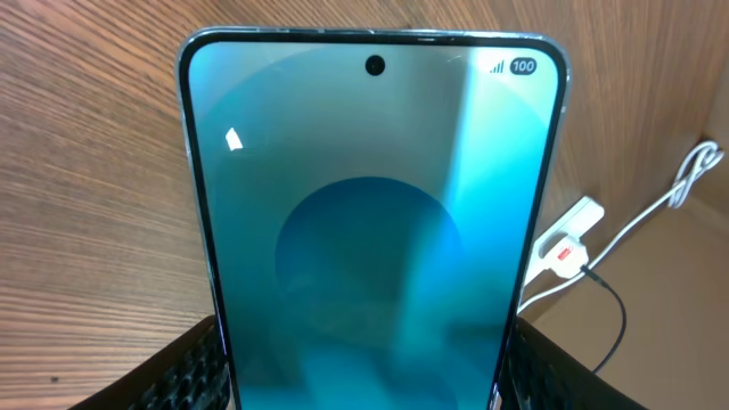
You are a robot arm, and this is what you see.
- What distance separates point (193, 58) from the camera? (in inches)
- Approximately 2.5 inches
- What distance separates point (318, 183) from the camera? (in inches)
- Approximately 2.9 inches
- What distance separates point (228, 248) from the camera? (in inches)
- Approximately 3.1 inches
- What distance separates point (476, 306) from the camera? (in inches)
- Approximately 3.4 inches
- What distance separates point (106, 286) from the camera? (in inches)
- Approximately 8.2 inches
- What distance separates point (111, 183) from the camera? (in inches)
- Approximately 6.8 inches
